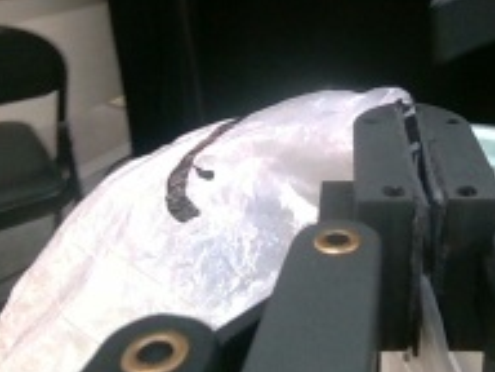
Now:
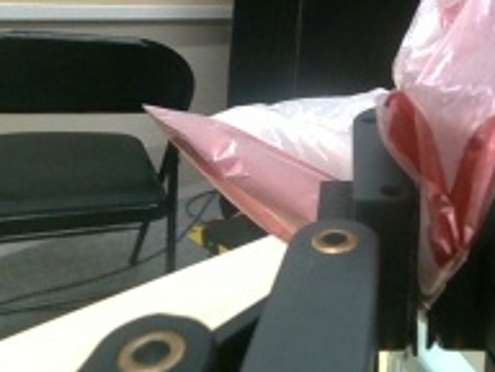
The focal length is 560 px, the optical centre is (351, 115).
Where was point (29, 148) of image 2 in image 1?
out of view
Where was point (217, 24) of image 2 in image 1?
out of view
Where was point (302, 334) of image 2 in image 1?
on the gripper
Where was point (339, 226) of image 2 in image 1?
on the gripper
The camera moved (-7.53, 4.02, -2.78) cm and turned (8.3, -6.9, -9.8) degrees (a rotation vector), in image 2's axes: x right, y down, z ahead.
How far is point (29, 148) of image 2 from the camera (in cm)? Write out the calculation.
Match in image 1: out of view, so can't triangulate
Estimated depth: about 125.6 cm
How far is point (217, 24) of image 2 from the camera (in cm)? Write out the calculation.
Match in image 1: out of view, so can't triangulate
Estimated depth: about 184.9 cm
